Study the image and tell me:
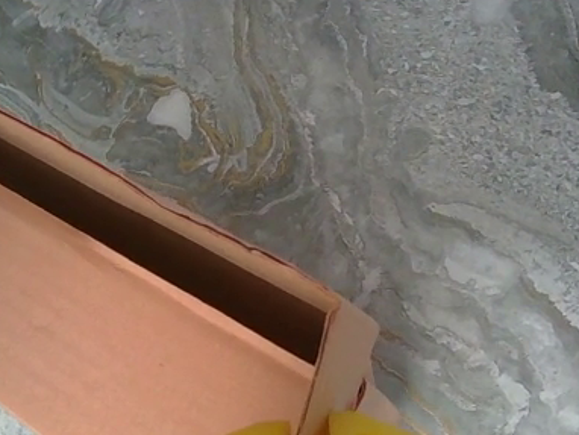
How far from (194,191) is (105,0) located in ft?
0.315

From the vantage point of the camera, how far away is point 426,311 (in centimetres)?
20.7

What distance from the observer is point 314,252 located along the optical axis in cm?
22.1

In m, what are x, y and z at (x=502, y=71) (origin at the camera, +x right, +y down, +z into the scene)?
(0.075, -0.051, 0.207)

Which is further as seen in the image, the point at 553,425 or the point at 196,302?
the point at 553,425

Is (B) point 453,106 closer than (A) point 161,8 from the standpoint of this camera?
Yes

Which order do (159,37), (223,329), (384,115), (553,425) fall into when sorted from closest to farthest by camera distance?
(223,329) < (553,425) < (384,115) < (159,37)

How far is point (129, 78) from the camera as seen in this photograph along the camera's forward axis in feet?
0.822

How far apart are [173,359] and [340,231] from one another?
0.112 meters

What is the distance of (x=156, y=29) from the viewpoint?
0.249m

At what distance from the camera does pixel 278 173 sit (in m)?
0.228

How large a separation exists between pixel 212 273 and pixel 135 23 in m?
0.149

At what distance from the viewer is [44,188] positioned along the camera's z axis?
6.27 inches

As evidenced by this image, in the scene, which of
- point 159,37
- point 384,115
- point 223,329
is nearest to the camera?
point 223,329

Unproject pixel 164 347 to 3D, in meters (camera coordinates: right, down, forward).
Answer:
(-0.025, 0.026, 0.118)

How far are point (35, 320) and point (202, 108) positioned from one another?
0.429ft

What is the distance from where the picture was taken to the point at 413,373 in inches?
8.12

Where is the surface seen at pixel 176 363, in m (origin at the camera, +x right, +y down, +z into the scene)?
(-0.022, 0.029, 0.117)

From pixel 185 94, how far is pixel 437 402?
0.152 m

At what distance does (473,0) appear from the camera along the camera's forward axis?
213 mm

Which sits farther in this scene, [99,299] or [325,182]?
[325,182]

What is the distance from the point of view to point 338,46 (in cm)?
22.5

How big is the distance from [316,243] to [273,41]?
0.081 m
